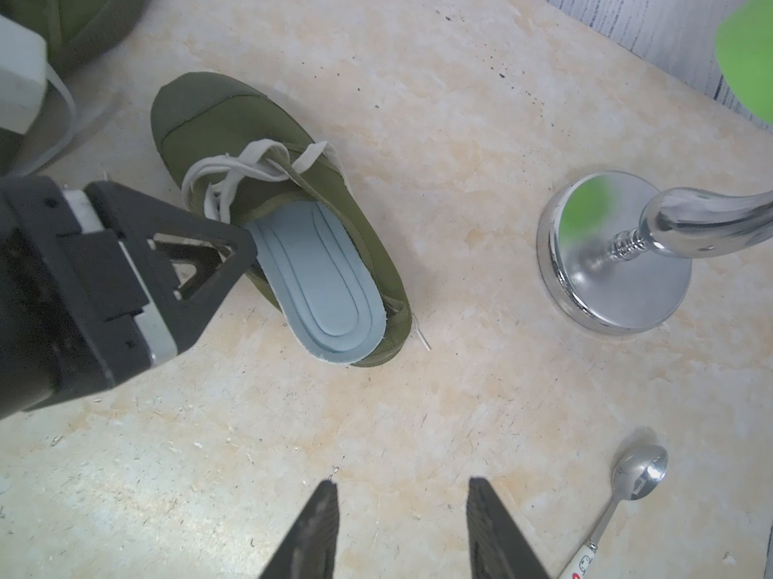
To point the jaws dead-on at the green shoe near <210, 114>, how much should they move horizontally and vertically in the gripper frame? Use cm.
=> left by 14.0 centimeters, up by 8.0 centimeters
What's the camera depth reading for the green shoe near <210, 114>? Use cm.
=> 24.3 centimeters
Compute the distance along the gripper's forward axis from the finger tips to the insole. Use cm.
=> 13.3 centimeters
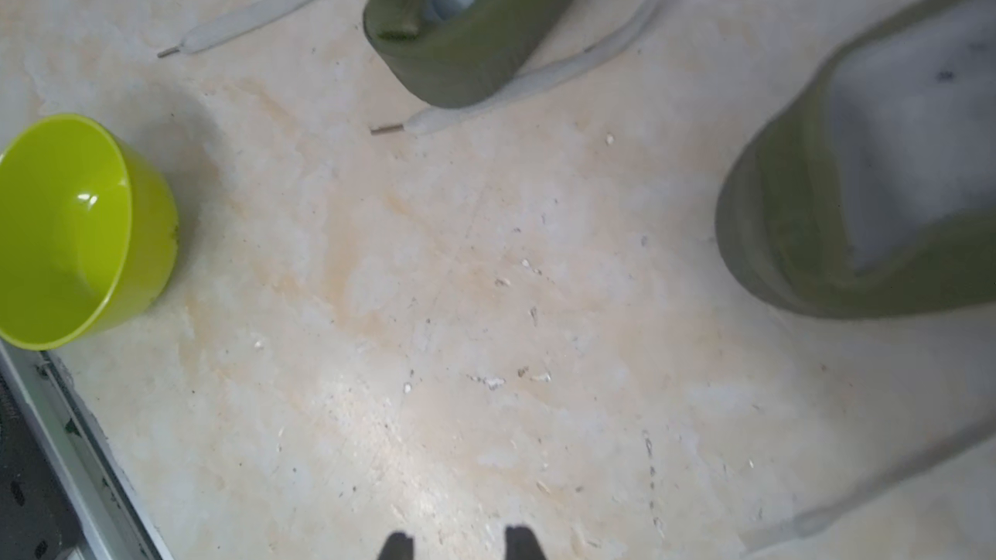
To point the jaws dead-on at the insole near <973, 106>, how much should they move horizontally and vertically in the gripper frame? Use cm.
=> right by 17.6 centimeters, up by 4.5 centimeters
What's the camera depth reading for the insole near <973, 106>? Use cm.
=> 18.1 centimeters
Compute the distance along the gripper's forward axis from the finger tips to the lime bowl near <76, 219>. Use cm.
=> 21.5 centimeters
